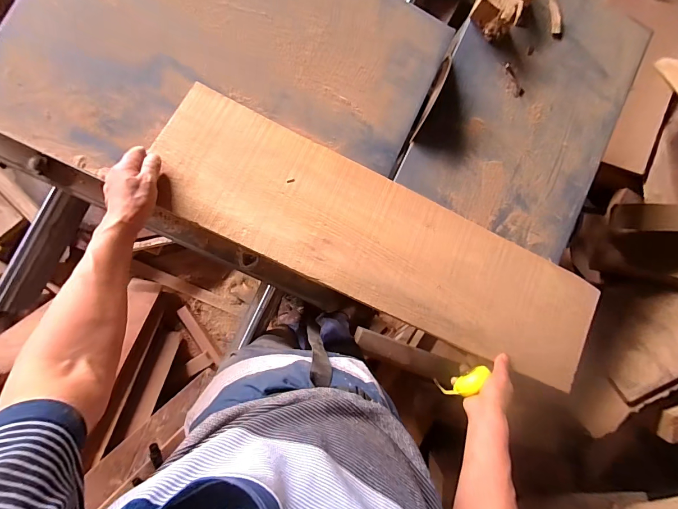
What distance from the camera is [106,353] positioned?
0.357m

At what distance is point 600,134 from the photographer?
2.376ft

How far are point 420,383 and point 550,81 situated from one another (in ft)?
3.158

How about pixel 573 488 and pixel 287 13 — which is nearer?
pixel 287 13

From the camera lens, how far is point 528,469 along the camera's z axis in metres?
1.041

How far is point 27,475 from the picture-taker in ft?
0.711

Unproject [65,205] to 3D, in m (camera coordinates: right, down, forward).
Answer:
(-0.520, -0.092, 0.635)

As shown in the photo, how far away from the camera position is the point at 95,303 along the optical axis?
1.212 feet

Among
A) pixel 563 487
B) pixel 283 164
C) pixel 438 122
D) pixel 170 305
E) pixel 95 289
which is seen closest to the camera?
pixel 95 289

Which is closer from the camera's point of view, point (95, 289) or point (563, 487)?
point (95, 289)

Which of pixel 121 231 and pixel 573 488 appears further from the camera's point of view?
pixel 573 488

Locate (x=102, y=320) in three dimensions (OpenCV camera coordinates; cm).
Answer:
(-25.9, 7.2, 36.7)

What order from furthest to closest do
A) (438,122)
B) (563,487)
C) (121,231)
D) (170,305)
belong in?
(170,305) > (563,487) > (438,122) > (121,231)

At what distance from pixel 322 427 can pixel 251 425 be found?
0.229 feet

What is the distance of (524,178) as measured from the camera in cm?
70.8

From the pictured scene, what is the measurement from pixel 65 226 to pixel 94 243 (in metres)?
0.320

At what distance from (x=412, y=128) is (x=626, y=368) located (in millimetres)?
877

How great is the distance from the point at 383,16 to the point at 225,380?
733 millimetres

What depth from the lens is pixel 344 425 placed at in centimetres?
34.4

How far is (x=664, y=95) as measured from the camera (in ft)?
3.393

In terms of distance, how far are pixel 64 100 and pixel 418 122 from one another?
0.636 metres

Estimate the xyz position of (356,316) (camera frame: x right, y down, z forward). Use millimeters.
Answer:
(70, 243, 1324)

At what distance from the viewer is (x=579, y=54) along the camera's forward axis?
73.4 cm
